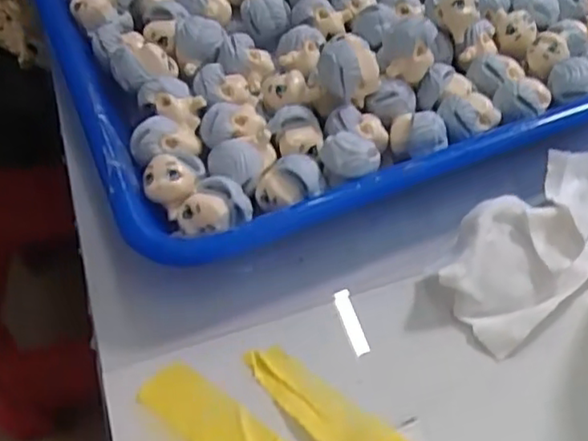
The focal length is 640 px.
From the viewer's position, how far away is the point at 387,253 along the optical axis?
26.7cm

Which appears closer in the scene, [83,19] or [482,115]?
[482,115]

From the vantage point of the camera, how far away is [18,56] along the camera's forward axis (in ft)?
2.56

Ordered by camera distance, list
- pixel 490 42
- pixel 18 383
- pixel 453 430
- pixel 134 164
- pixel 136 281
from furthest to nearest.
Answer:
pixel 18 383
pixel 490 42
pixel 134 164
pixel 136 281
pixel 453 430

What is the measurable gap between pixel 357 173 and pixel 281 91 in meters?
0.06

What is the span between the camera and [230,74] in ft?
0.99

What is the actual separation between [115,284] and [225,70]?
0.371 ft

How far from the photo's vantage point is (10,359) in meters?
0.94

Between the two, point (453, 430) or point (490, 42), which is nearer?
point (453, 430)

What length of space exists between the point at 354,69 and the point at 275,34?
0.08 m

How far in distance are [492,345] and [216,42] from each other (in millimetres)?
189

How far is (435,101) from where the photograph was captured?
288 mm

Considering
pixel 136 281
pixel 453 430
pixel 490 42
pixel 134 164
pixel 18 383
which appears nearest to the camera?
pixel 453 430

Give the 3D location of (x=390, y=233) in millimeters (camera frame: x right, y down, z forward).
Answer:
(41, 6, 269)

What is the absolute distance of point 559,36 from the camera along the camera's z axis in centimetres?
29.8

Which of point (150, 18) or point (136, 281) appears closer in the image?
point (136, 281)

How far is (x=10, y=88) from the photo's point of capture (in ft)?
2.57

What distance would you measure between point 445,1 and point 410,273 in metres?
0.13

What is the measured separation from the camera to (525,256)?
0.25 meters

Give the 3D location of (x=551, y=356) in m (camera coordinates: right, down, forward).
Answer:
(0.098, 0.052, 0.230)

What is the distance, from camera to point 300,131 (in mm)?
274

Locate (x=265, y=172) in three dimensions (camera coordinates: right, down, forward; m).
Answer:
(-0.010, -0.019, 0.265)
